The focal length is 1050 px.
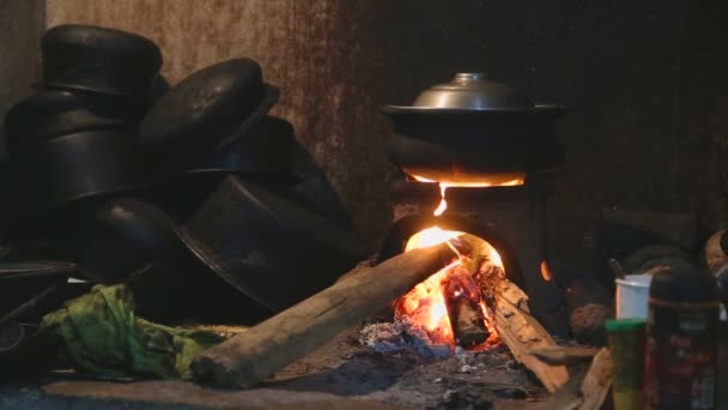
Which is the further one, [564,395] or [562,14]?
[562,14]

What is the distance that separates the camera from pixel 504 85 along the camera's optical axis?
5086 mm

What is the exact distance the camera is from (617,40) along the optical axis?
241 inches

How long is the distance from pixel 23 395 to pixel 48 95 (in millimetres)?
2541

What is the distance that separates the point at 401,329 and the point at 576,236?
1.78 meters

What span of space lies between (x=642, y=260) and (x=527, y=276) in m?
1.07

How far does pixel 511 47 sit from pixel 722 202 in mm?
1502

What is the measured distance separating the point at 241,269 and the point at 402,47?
1785mm

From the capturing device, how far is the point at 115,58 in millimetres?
6105

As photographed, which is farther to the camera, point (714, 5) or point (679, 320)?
point (714, 5)

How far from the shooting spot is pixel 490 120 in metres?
4.93

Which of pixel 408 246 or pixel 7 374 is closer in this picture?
pixel 7 374

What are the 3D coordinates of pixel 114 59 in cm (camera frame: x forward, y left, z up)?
(610, 145, 84)

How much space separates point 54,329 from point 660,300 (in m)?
2.34

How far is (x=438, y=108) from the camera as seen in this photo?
194 inches

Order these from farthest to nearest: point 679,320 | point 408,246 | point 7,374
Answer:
1. point 408,246
2. point 7,374
3. point 679,320

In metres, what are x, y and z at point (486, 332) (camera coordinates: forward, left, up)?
(4.81, -0.56, -0.58)

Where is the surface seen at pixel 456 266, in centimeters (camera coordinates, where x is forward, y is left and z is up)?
(519, -46, -30)

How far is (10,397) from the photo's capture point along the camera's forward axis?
396 centimetres

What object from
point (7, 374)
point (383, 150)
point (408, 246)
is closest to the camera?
point (7, 374)

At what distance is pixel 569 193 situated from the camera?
625 centimetres

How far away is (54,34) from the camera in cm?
615

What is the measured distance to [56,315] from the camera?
423 centimetres
